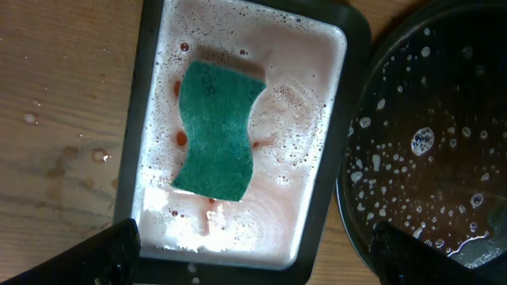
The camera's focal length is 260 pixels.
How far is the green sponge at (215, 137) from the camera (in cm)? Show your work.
Physical span ≈ 11.5 cm
Edge pixels: (206, 196), (226, 68)
Span in pixels = √((226 − 206)² + (196 − 68)²) = 130 px
Distance = focal length × physical span / span in pixels = 260 × 11.5 / 130 = 23.0 cm
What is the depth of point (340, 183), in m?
0.276
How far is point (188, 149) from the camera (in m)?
0.229
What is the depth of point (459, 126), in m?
0.289
